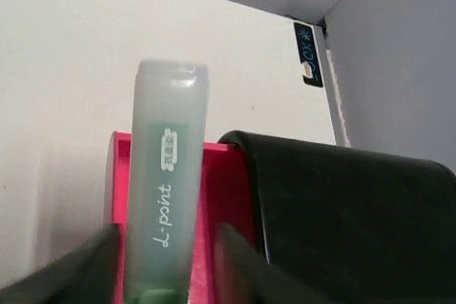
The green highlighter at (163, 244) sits 1.0 in from the gripper's fingertips.
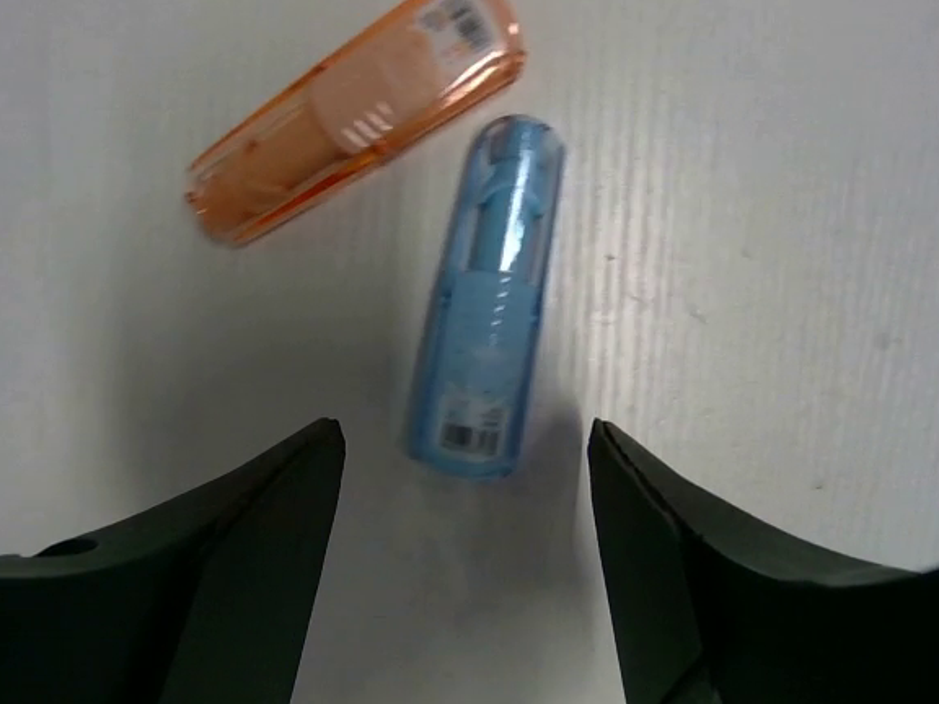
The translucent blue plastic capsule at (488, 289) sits 1.4 in from the gripper's fingertips.
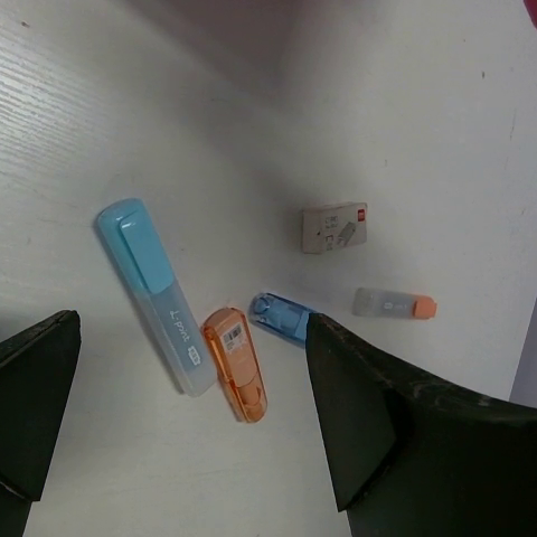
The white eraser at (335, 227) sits 7.1 in from the gripper's fingertips.
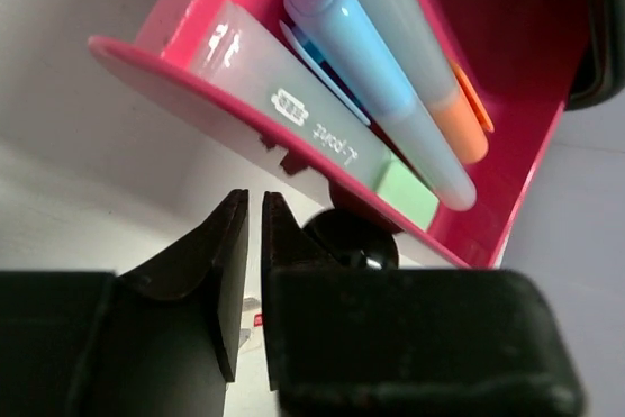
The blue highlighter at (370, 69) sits 2.3 in from the gripper's fingertips.
